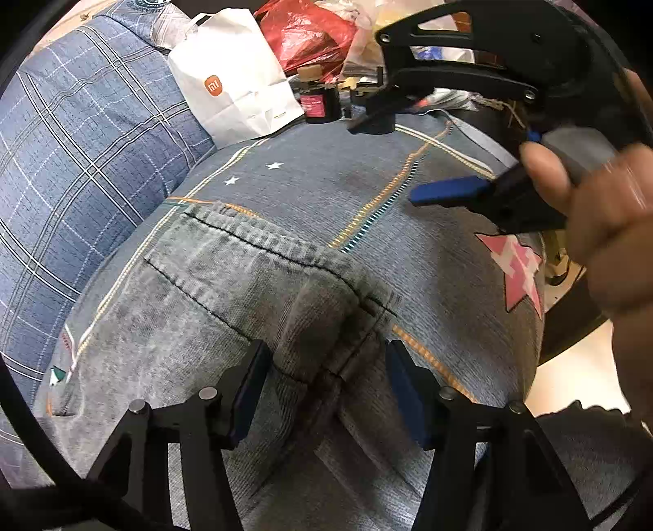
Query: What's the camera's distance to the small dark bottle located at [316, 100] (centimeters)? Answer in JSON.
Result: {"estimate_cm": 30.6}
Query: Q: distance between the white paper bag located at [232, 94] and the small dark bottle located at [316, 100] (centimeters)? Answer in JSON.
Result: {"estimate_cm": 12.5}
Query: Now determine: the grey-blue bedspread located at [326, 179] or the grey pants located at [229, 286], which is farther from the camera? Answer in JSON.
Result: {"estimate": "grey-blue bedspread"}
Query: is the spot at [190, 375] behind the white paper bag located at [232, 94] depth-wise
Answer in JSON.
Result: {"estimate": false}
